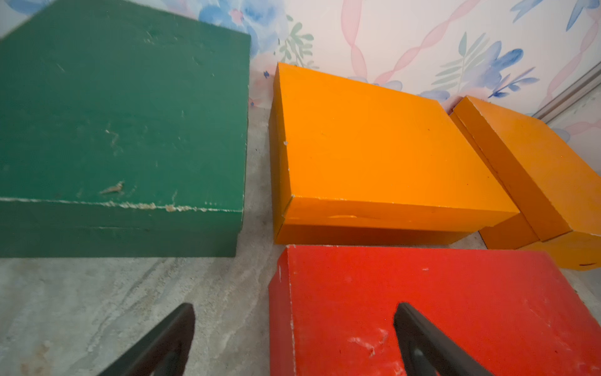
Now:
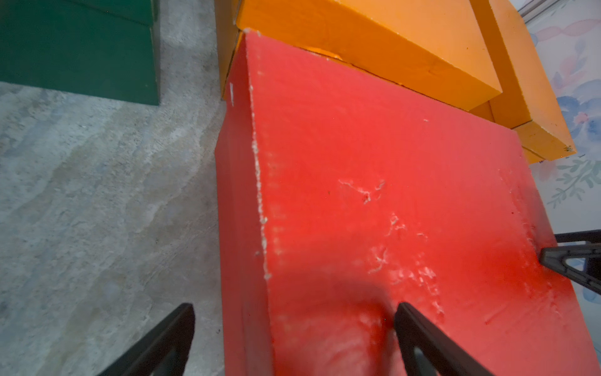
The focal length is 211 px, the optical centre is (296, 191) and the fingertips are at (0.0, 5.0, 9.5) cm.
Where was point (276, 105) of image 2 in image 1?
[305, 290]
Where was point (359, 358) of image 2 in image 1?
out of view
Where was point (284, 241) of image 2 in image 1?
out of view
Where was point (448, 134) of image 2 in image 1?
[451, 277]
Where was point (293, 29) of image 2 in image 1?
[318, 212]
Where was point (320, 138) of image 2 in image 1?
[334, 308]
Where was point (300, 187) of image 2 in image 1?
[320, 350]
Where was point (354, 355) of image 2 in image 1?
out of view
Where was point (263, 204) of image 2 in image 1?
[296, 366]
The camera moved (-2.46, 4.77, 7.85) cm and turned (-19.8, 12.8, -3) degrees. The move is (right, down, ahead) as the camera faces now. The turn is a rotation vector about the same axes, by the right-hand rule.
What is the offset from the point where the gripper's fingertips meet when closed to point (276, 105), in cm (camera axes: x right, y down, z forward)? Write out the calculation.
Match in image 1: (305, 290)
Lens distortion: small, but non-square pixels can throw off triangulation
Depth ≈ 9.3 cm
Right of the camera ≈ -0.9 cm
Down from the camera ≈ -3.6 cm
From the fingertips = (right, down, depth) - fingertips = (-0.9, -3.6, 9.3) - (0.0, 5.0, 9.5) = (-0.9, -8.6, -0.2) cm
Between the fingers? no
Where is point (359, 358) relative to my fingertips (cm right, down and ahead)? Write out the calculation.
Match in image 1: out of view, so can't triangulate
Depth ≈ 8.4 cm
Right of the camera ≈ 2.5 cm
Down from the camera ≈ 6.2 cm
From the fingertips = (right, down, depth) - fingertips = (2.5, 6.2, 8.4) - (0.0, 5.0, 9.5) = (2.5, 1.2, -1.1) cm
Between the fingers? maybe
